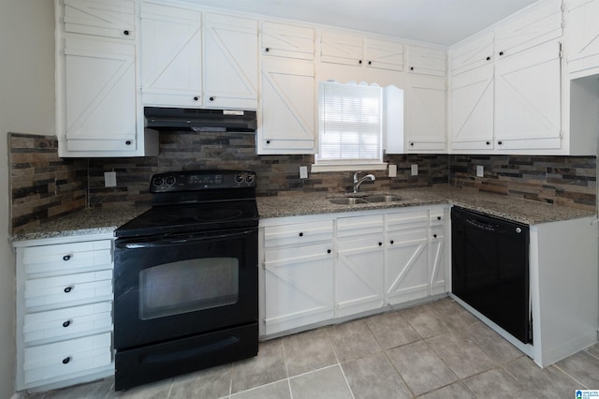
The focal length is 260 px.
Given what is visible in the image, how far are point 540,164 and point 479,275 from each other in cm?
114

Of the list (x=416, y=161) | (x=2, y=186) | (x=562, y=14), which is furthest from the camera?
(x=416, y=161)

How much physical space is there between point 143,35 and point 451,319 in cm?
326

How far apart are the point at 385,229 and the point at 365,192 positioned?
0.68 metres

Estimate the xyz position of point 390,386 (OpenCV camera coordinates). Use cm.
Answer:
(54, 111, 154)

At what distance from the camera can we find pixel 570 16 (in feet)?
5.78

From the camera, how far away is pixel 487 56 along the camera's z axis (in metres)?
2.35

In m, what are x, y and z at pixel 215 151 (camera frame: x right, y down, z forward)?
(-0.75, -0.43, 2.34)

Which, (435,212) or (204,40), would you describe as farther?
(435,212)

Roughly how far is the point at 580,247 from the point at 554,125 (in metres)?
0.88

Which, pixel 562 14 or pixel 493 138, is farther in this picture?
pixel 493 138

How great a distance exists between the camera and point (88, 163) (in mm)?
2113

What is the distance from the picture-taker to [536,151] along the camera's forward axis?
2.01 metres

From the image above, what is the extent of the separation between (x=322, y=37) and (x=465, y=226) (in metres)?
2.03

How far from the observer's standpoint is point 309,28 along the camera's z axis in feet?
7.30

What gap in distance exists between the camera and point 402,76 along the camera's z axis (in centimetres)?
255

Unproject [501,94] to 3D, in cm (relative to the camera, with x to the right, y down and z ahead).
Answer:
(174, -91, 225)

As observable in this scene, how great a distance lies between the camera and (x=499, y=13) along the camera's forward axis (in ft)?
6.86

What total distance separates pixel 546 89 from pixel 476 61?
0.74 m

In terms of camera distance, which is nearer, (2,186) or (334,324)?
(2,186)

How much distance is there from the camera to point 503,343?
6.19 feet

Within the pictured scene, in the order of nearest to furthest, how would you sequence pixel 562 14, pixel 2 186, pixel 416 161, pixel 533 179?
pixel 2 186 < pixel 562 14 < pixel 533 179 < pixel 416 161

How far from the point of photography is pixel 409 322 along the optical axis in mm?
2145
